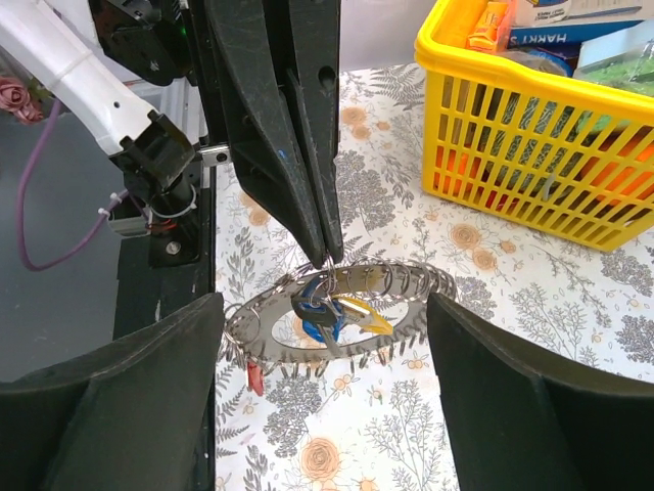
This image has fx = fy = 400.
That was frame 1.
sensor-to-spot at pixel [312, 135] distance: 17.3 centimeters.
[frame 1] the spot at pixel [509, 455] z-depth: 8.2 centimeters.
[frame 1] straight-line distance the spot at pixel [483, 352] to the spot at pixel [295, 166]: 11.0 centimeters.
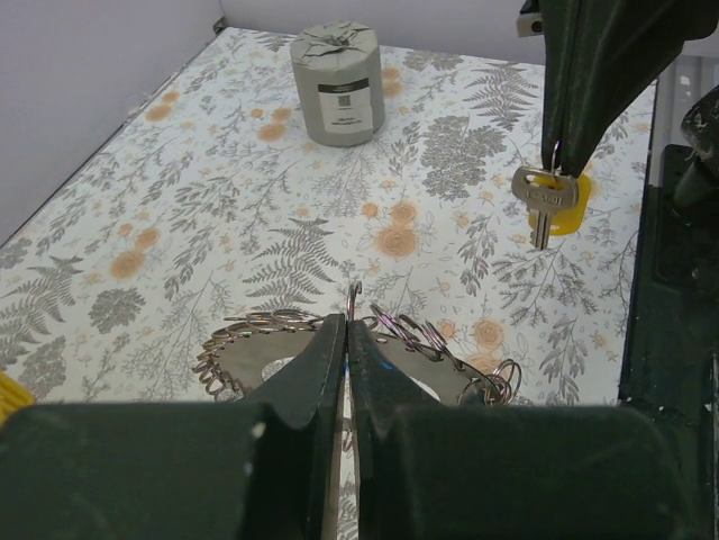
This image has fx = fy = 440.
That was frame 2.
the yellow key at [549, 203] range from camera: 17.2 centimeters.
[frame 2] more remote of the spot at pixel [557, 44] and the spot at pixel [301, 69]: The spot at pixel [301, 69].
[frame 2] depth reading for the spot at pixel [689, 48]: 60.2 centimeters.
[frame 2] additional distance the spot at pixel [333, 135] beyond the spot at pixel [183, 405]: 53.6 centimeters.
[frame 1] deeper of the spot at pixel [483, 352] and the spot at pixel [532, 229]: The spot at pixel [532, 229].
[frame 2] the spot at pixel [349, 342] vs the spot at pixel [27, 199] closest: The spot at pixel [349, 342].
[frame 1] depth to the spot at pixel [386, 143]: 63.0 centimeters.
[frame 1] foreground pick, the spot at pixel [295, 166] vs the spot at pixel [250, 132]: The spot at pixel [295, 166].
